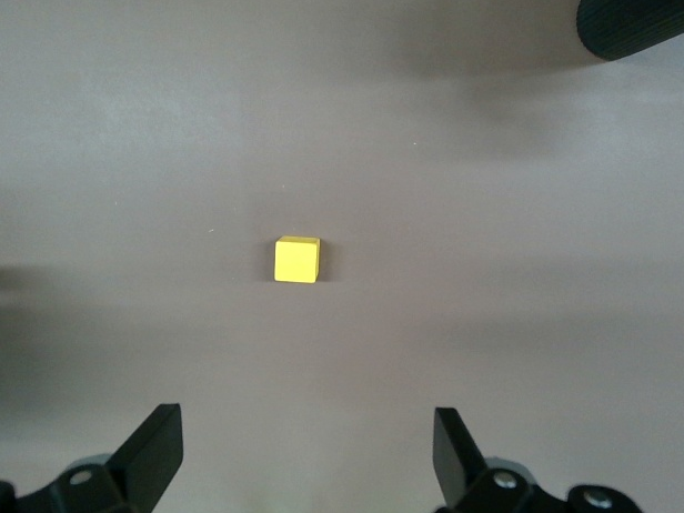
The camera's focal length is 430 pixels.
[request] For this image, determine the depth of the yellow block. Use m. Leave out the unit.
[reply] 0.516
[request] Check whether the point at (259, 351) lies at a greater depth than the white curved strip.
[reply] White curved strip not visible
